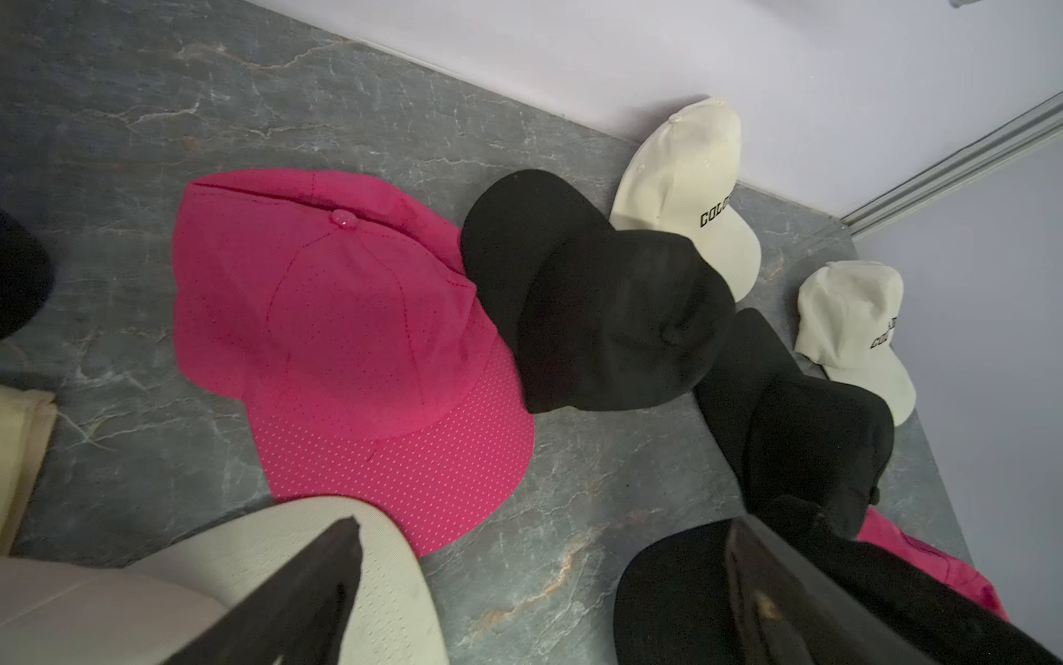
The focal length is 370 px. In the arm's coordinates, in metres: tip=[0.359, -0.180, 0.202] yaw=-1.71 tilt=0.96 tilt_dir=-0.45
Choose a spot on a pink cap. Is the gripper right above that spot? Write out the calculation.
Pink cap: at (334, 324)
Spot straight below the gripper: (425, 521)
Offset right in the picture ≈ -0.071 m
Offset up in the picture ≈ 0.099 m
Picture right, in the arm's axes = (cos(yaw), sin(yaw)) = (cos(-1.71), sin(-1.71)) = (-0.139, -0.990)
Picture up, in the arm's axes = (-sin(yaw), cos(yaw)) = (0.990, -0.139)
Move = offset right × picture right + offset up × picture up = -0.071 × (-0.139, -0.990) + 0.099 × (0.990, -0.139) = (0.108, 0.057) m
Target = tip + move = (0.359, -0.180) + (0.108, 0.057) = (0.467, -0.123) m
Distance to move = √(0.108² + 0.057²) = 0.122 m
Lined up (within 0.02 m)? 0.122 ≥ 0.02, so no
